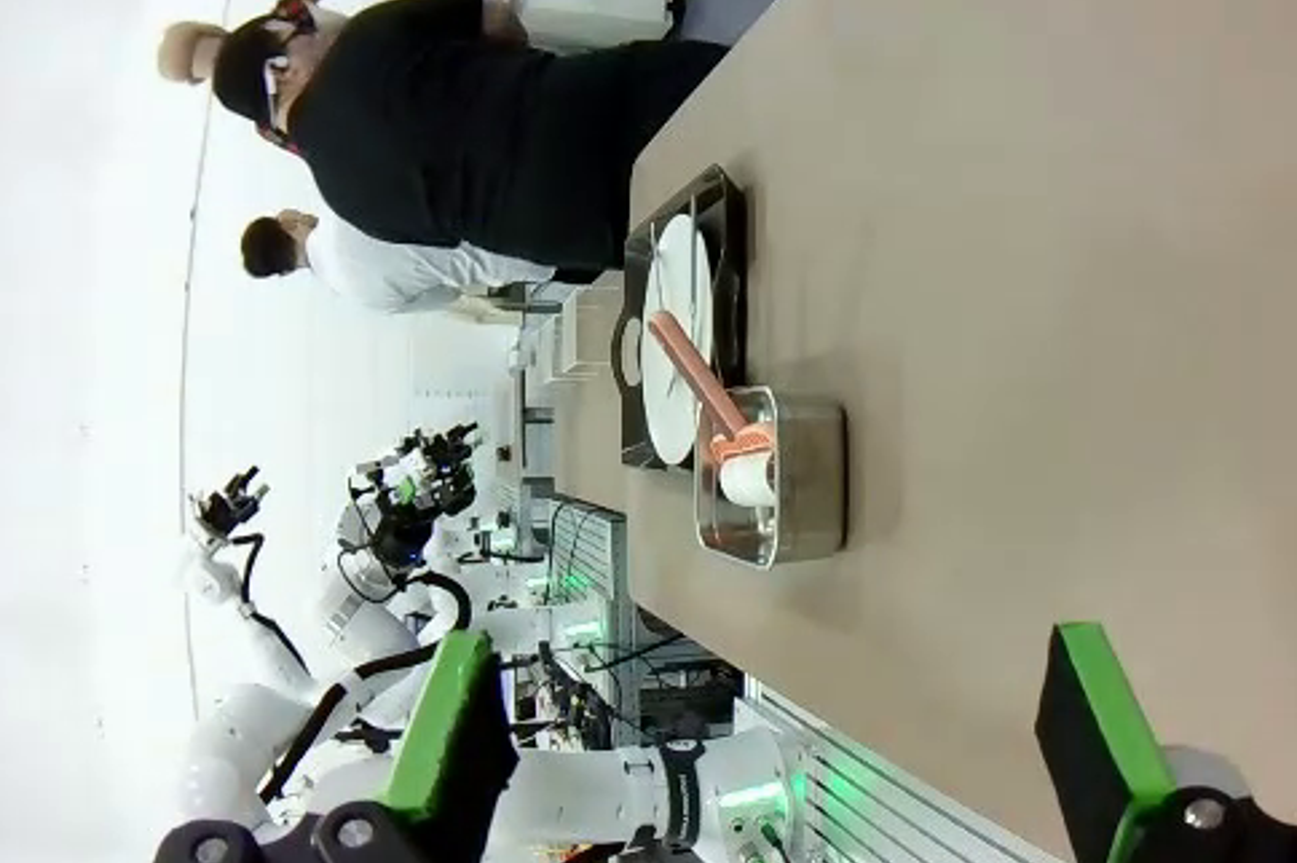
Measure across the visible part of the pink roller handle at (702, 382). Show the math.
Physical size ≈ 10.6 cm
Edge pixels: (656, 315), (737, 432)
Size in pixels = sqrt((737 - 656)^2 + (432 - 315)^2) = 142 px
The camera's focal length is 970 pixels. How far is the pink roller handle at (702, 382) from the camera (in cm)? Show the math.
Depth = focal length * physical size / size in pixels = 970 * 10.6 / 142 = 72.4 cm
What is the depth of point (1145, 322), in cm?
40.2
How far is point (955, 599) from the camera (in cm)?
53.4
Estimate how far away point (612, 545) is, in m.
2.257
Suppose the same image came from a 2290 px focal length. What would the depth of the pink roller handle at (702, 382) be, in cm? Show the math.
Depth = focal length * physical size / size in pixels = 2290 * 10.6 / 142 = 170.9 cm
